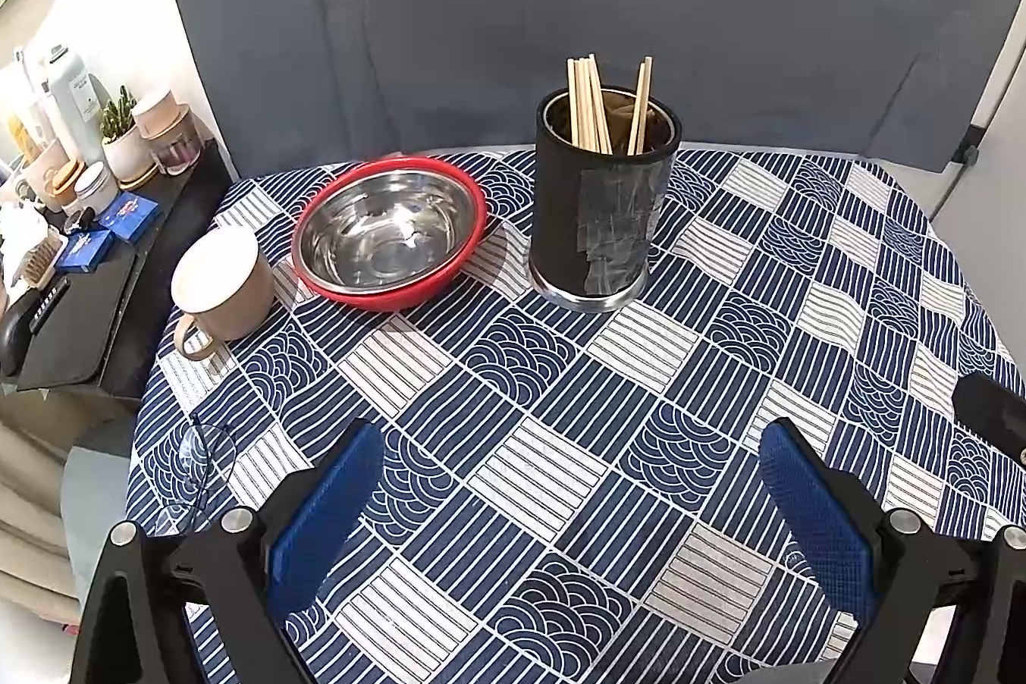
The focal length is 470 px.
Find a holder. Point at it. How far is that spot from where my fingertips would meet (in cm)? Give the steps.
Where the fingertips would meet: at (567, 414), depth ≈ 13.1 cm
Holder: at (605, 219), depth ≈ 33.1 cm
Ahead = object depth - fingertip depth = 33.1 - 13.1 = 20.0 cm
Right of the fingertips ≈ 2.7 cm
Down from the fingertips ≈ -8.7 cm
Total distance = √(ahead² + right² + down²) = √(20.0² + 2.7² + (-8.7)²) = 22.0 cm
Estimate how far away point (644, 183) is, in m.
0.31
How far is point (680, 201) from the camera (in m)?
0.51
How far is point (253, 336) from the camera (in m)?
0.36
